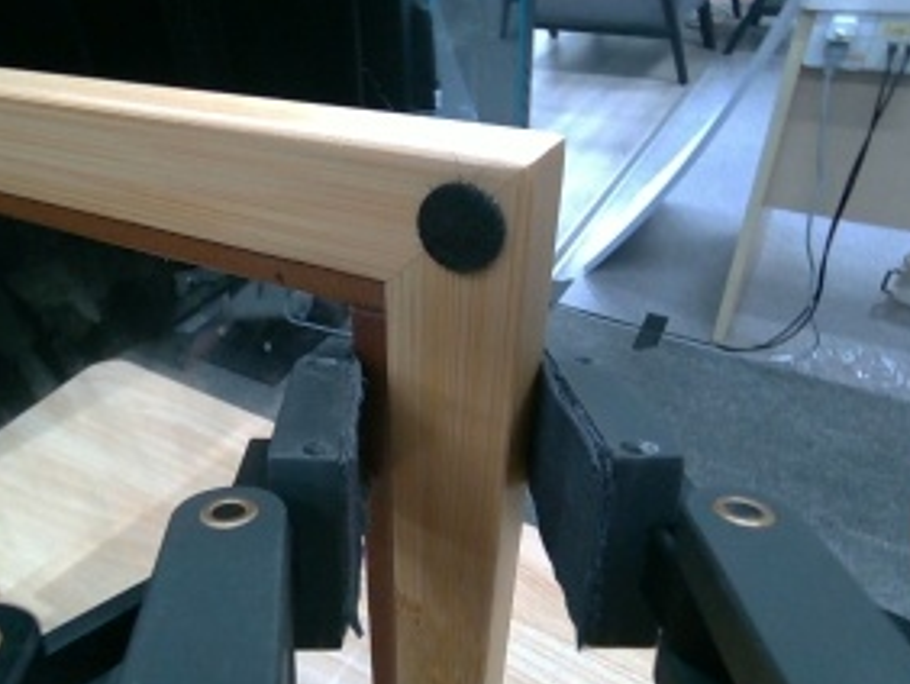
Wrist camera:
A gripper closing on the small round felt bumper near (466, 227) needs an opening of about 10mm.
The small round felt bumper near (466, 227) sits 79mm from the camera.
